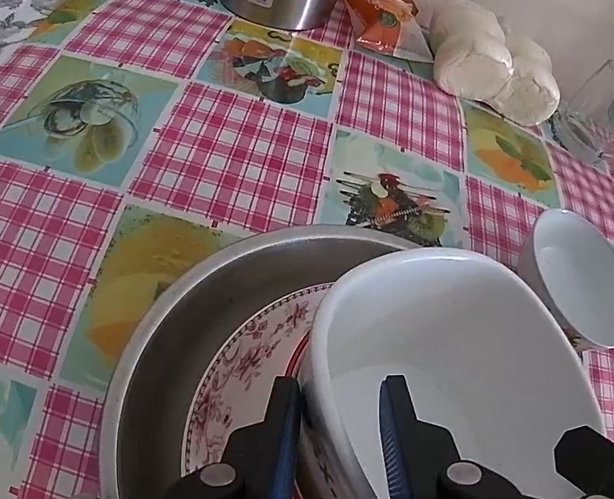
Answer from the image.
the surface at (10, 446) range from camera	17.5 centimeters
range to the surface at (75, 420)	19.5 centimeters
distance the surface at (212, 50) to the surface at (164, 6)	9.7 centimeters
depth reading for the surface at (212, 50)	36.5 centimeters
